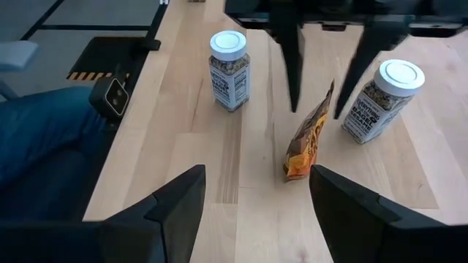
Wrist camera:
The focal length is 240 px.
<question>Would a coin placed midway between the jar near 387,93 and the small brown crinkled packet near 301,154 be on the left of the small brown crinkled packet near 301,154 in the photo?</question>
<answer>no</answer>
<question>If the jar were shoved sideways into the small brown crinkled packet near 301,154, which side of the jar would take the hit, right or left, as the camera sees it?</question>
<answer>left</answer>
